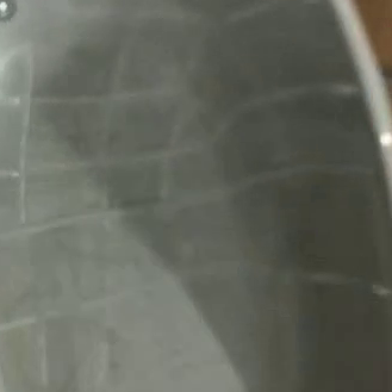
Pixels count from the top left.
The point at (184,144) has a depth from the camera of 19.2 centimetres.
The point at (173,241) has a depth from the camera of 20.0 centimetres.
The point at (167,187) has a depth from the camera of 20.0 centimetres.
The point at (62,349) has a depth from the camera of 22.5 centimetres.
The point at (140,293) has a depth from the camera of 20.8 centimetres.
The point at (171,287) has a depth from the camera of 20.0 centimetres.
